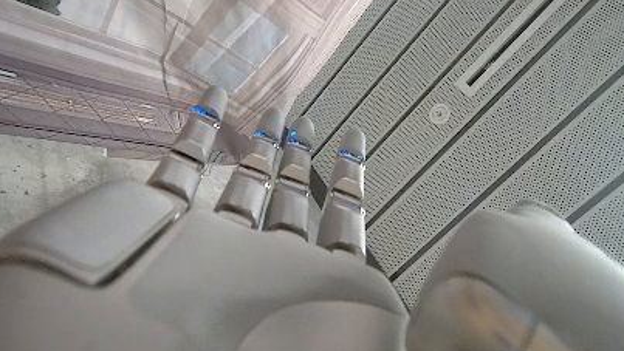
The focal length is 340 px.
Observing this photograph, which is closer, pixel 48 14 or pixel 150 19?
pixel 48 14

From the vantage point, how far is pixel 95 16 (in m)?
0.487

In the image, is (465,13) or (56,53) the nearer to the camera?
(56,53)

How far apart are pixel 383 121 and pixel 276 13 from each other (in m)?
0.932

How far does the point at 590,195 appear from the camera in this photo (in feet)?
3.411

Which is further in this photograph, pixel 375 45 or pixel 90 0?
pixel 375 45

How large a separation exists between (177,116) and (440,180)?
95.3cm

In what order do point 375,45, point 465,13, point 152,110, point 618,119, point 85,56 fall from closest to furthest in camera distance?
1. point 85,56
2. point 152,110
3. point 618,119
4. point 465,13
5. point 375,45

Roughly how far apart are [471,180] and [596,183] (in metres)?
0.335

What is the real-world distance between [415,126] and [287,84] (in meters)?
0.793

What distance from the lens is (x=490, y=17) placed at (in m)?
1.238

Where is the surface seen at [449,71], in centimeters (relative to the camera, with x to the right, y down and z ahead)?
(52.2, -36.7, 130.0)

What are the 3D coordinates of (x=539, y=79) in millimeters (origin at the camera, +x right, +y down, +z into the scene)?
(744, -293, 1131)

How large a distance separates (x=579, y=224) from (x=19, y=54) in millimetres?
1368

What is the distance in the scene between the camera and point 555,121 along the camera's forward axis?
1097mm

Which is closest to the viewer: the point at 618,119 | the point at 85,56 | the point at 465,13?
the point at 85,56

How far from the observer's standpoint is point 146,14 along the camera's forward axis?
0.517 meters

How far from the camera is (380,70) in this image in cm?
145.9

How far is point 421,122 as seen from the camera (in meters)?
1.335

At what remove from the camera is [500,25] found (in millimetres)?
1214

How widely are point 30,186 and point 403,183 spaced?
3.734 feet

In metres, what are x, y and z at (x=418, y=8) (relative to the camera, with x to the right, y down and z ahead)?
(0.439, -0.640, 1.395)

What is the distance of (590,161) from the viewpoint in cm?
104.6
